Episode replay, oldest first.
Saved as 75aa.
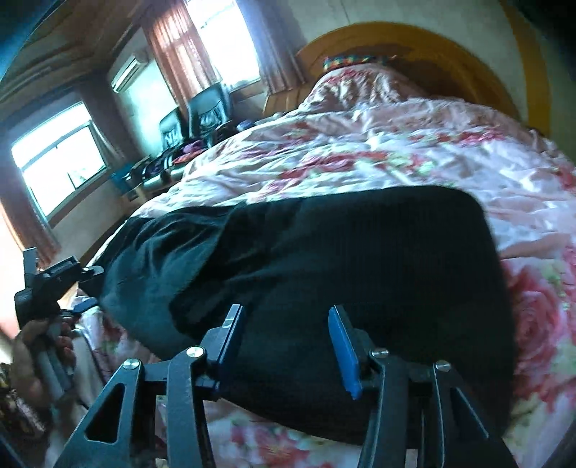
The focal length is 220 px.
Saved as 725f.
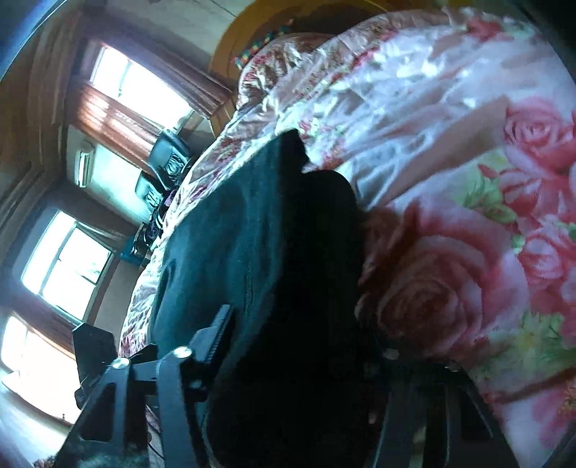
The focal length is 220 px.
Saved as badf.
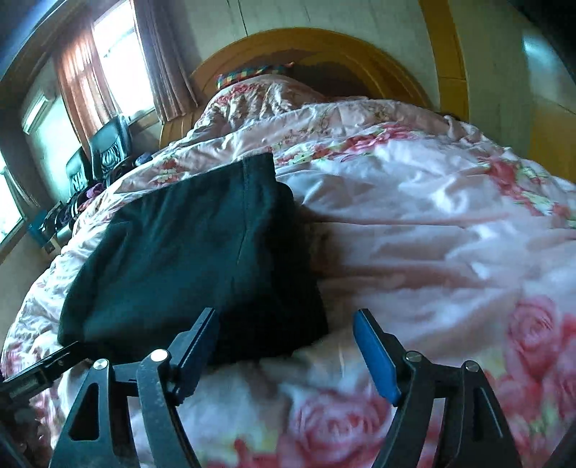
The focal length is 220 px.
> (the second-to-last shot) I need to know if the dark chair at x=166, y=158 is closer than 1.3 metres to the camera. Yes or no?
no
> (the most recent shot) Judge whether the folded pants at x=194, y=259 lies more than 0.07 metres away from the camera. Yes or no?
yes
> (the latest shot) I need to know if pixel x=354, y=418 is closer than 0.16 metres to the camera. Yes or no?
yes
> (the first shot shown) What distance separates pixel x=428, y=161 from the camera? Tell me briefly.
It's about 0.297 metres away.
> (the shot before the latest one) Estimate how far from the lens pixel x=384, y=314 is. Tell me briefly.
About 0.101 metres from the camera.
